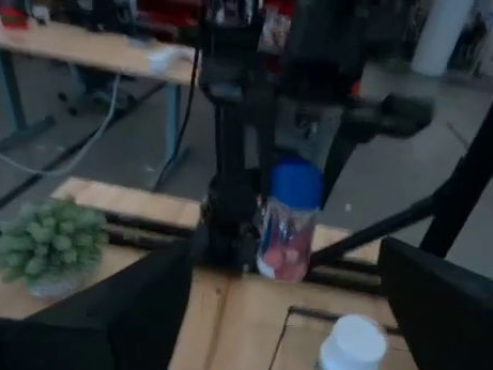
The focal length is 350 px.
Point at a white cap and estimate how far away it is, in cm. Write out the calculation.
Pixel: (355, 345)
Endpoints: (325, 341), (380, 360)
Size in pixels = sqrt((380 - 325)^2 + (360 - 341)^2) = 58 px
Physical size: about 4.6 cm
Depth = focal length * physical size / size in pixels = 350 * 4.6 / 58 = 27.8 cm
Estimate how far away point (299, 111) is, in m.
0.284
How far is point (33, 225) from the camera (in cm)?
48.4
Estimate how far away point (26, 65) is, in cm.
393.2
